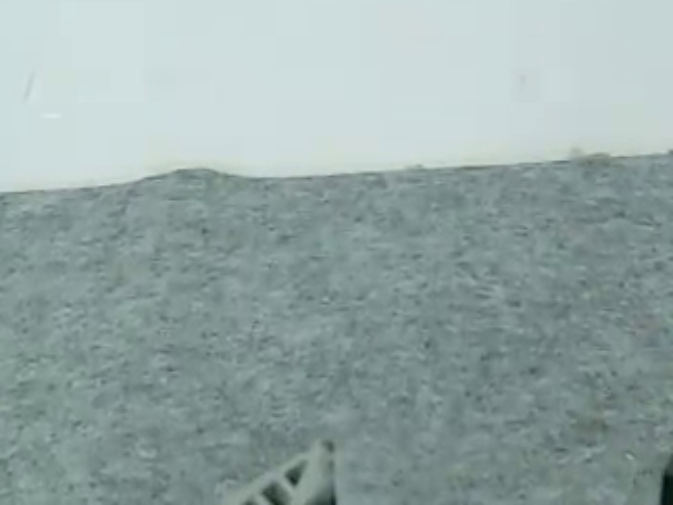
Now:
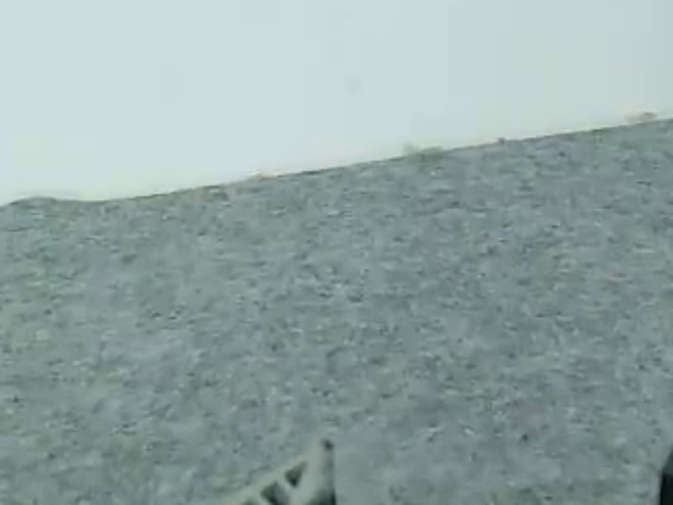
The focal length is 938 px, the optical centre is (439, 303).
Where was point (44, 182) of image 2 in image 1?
[209, 154]
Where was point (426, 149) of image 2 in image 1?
[592, 154]
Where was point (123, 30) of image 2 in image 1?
[306, 8]
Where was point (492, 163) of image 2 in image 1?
[662, 176]
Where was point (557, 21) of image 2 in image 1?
out of view
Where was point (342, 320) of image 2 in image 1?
[499, 324]
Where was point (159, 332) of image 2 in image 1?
[312, 316]
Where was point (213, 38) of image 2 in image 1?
[392, 23]
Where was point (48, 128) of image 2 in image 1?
[220, 100]
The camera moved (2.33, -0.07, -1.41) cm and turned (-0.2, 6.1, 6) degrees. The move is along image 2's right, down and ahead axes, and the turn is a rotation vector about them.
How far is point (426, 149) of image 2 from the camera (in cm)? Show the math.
In image 1: (592, 154)
Lens distortion: small
Without the rotation = (592, 154) rotated by (0.2, -6.1, -6) degrees = (475, 142)
Shift in x = 475 − 426 = 49 px
Pixels from centre = 475 − 439 = 36 px
Depth = (focal length × move right − pixels from centre × move ahead) / shift = (938 × 2.33 − 36 × (-1.41)) / 49 = (2185.54 − (-50.76)) / 49 = 2236.3 / 49 = 45.6 cm
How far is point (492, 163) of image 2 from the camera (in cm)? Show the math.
In image 1: (662, 176)
Lens distortion: small
Without the rotation = (662, 176) rotated by (0.2, -6.1, -6) degrees = (545, 158)
Shift in x = 545 − 492 = 53 px
Pixels from centre = 545 − 439 = 106 px
Depth = (focal length × move right − pixels from centre × move ahead) / shift = (938 × 2.33 − 106 × (-1.41)) / 53 = (2185.54 − (-149.46)) / 53 = 2335 / 53 = 44.1 cm
